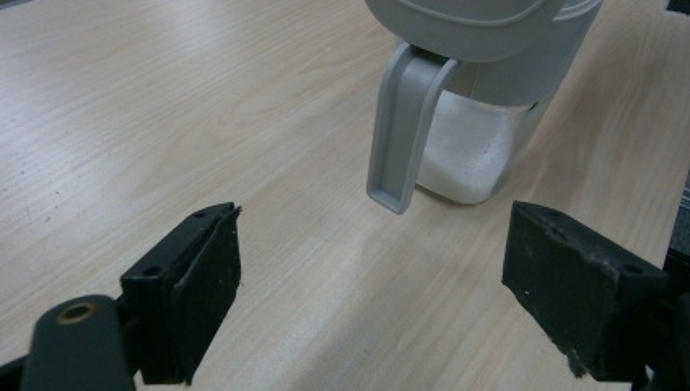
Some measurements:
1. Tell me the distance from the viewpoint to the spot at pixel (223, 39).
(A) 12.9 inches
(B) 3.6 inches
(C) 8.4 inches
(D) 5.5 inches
(A) 12.9 inches
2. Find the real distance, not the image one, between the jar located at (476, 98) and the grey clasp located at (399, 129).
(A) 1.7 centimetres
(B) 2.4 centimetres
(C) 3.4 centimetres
(C) 3.4 centimetres
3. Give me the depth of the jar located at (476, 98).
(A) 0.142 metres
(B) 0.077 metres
(A) 0.142 metres
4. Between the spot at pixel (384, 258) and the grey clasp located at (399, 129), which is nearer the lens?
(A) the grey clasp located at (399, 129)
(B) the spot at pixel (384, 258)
(A) the grey clasp located at (399, 129)
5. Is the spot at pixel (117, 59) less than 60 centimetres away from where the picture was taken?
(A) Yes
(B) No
(A) Yes
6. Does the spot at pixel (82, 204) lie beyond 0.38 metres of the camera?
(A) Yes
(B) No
(B) No
